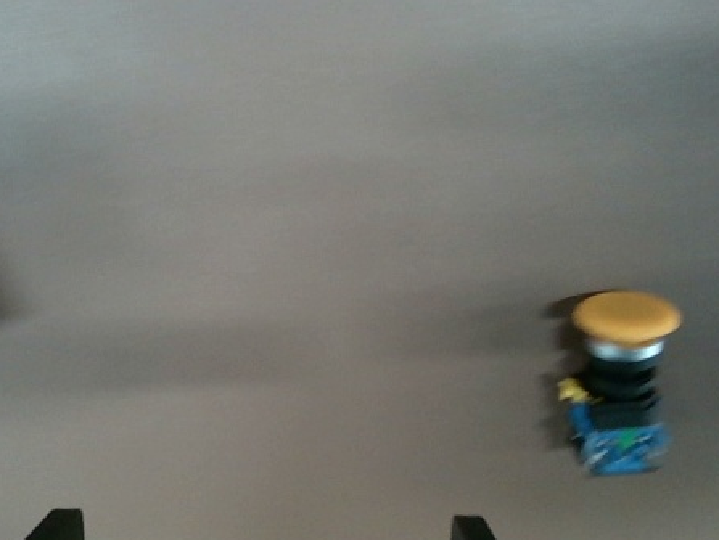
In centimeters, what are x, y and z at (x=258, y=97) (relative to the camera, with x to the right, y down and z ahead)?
(-4.2, -7.0, 25.5)

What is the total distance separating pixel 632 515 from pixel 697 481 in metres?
0.04

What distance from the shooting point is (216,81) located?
25.2 cm

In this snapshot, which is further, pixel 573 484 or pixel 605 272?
pixel 573 484

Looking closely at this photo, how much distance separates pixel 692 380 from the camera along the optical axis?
0.31 metres

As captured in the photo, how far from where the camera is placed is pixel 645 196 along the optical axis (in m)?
0.28

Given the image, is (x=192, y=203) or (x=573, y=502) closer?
(x=192, y=203)

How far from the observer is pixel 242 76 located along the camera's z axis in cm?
25.2

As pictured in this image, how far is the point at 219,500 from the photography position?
315mm

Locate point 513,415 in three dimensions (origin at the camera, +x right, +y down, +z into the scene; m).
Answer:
(0.075, 0.072, 0.309)

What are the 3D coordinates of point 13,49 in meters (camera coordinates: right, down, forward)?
(-0.138, -0.088, 0.243)

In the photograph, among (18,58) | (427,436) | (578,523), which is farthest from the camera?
(578,523)

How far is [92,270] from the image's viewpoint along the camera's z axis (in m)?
0.27

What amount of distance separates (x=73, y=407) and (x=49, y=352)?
1.22 inches

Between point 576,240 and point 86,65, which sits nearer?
point 86,65

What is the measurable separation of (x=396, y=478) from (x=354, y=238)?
129 millimetres

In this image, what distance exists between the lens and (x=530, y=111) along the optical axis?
0.26 m

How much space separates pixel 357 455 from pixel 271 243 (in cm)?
11.8

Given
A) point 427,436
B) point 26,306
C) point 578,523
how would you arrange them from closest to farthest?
point 26,306 < point 427,436 < point 578,523

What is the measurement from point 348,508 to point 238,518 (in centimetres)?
5.9

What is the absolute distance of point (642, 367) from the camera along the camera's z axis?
271mm

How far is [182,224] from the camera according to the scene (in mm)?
269

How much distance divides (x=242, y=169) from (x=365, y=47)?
70 millimetres
